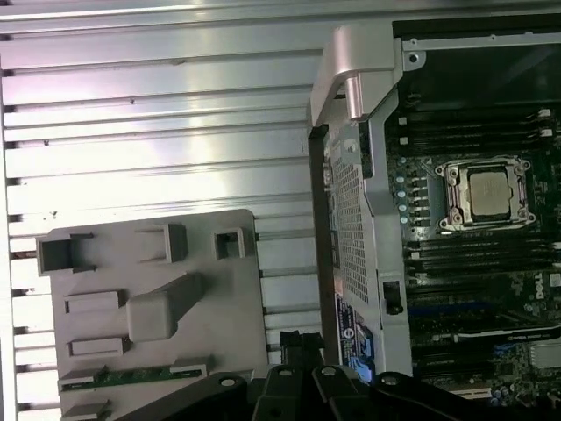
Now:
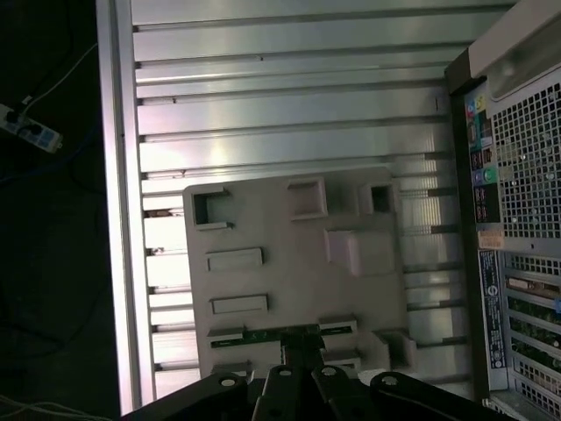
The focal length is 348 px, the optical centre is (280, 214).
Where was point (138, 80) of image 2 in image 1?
[7, 124]
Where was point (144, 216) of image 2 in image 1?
[11, 257]
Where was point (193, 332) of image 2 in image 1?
[56, 373]
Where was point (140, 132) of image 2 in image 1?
[9, 175]
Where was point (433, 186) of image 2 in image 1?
[297, 227]
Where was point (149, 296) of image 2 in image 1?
[15, 336]
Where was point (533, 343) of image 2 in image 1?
hidden
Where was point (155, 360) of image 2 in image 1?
[20, 401]
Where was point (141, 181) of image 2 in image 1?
[9, 223]
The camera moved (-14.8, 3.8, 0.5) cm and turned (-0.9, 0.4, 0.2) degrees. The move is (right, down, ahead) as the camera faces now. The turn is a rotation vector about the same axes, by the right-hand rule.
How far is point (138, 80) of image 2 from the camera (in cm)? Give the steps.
Same point in image 1: (7, 124)
Lens distortion: small
Without the rotation = (7, 124) rotated by (0.9, -0.4, -0.2) degrees = (2, 119)
Parallax in x = 2 - 138 = -136 px
Pixels from centre = 2 - 280 = -278 px
Depth = (focal length * move right - pixels from centre * move ahead) / parallax = (348 * (-14.8) - (-278) * 0.5) / (-136) = (-5150.4 - (-139)) / (-136) = -5011.4 / (-136) = 36.8 cm
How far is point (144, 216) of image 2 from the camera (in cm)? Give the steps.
Same point in image 1: (11, 257)
Lens distortion: small
Without the rotation = (11, 257) rotated by (0.9, -0.4, -0.2) degrees = (8, 253)
Parallax in x = 8 - 144 = -136 px
Pixels from centre = 8 - 280 = -272 px
Depth = (focal length * move right - pixels from centre * move ahead) / parallax = (348 * (-14.8) - (-272) * 0.5) / (-136) = (-5150.4 - (-136)) / (-136) = -5014.4 / (-136) = 36.9 cm
